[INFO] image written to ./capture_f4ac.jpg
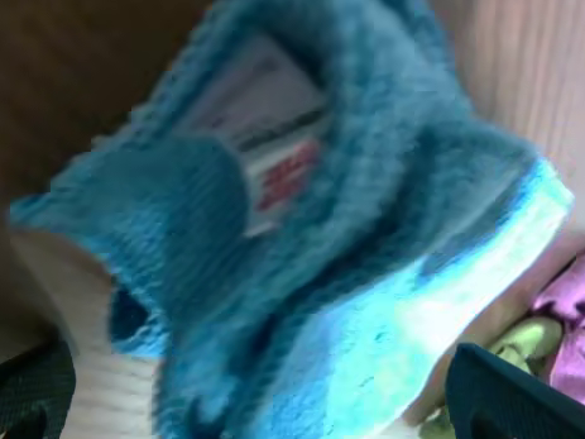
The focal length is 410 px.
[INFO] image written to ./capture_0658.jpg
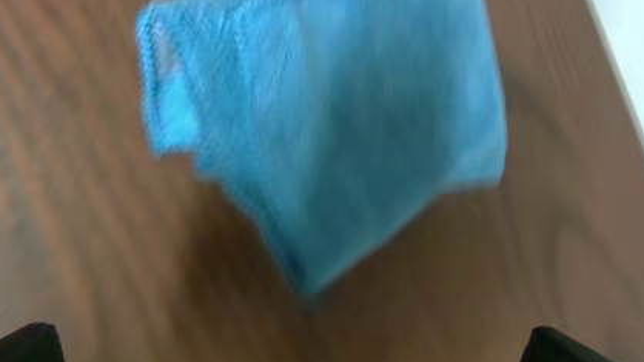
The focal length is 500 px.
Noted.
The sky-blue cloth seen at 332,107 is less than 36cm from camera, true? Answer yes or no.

Yes

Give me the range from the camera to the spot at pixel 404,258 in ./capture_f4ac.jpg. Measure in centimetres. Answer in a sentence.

Seen from the camera, the spot at pixel 404,258 in ./capture_f4ac.jpg lies at a depth of 7.0cm.

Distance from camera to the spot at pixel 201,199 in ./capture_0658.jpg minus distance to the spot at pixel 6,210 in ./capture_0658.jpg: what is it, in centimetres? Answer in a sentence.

The extra depth of the spot at pixel 201,199 in ./capture_0658.jpg over the spot at pixel 6,210 in ./capture_0658.jpg is 3.5cm.

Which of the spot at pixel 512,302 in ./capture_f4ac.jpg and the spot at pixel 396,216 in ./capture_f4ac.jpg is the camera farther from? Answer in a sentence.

Looking at the spot at pixel 512,302 in ./capture_f4ac.jpg and the spot at pixel 396,216 in ./capture_f4ac.jpg, the one further back is the spot at pixel 512,302 in ./capture_f4ac.jpg.

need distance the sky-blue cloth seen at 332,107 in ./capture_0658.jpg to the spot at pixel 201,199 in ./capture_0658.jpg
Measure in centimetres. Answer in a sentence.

In the real scene, the sky-blue cloth seen at 332,107 in ./capture_0658.jpg and the spot at pixel 201,199 in ./capture_0658.jpg are separated by 7.1cm, point to point.

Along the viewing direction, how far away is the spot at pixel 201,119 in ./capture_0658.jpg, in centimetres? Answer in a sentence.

The z-distance from the camera to the spot at pixel 201,119 in ./capture_0658.jpg is 17.2cm.

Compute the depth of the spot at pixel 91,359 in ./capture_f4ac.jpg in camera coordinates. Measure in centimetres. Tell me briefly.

The spot at pixel 91,359 in ./capture_f4ac.jpg sits 10.2cm from the camera.

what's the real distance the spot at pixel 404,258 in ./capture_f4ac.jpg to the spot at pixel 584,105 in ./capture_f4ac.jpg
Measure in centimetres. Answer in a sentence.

The actual distance between the spot at pixel 404,258 in ./capture_f4ac.jpg and the spot at pixel 584,105 in ./capture_f4ac.jpg is close to 22.5cm.

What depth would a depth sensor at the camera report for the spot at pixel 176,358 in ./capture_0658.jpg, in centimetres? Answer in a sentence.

The spot at pixel 176,358 in ./capture_0658.jpg appears at a camera distance of 20.9cm.

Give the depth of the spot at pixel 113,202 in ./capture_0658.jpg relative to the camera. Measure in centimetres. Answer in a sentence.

The spot at pixel 113,202 in ./capture_0658.jpg is at a depth of 19.8cm.

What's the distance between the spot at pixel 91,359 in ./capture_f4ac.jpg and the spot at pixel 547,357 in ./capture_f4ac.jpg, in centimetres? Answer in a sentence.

The distance separating the spot at pixel 91,359 in ./capture_f4ac.jpg and the spot at pixel 547,357 in ./capture_f4ac.jpg is roughly 55.7cm.

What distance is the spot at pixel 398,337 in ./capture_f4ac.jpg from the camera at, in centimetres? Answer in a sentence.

Seen from the camera, the spot at pixel 398,337 in ./capture_f4ac.jpg lies at a depth of 12.6cm.

